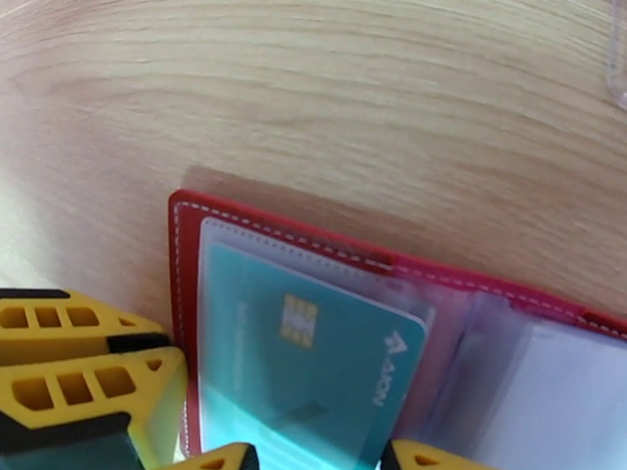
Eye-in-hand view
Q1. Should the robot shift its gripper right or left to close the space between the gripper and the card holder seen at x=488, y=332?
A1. right

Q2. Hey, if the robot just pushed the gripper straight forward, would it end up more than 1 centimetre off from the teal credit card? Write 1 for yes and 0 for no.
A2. 1

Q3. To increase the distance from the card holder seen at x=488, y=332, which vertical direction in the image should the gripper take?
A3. down

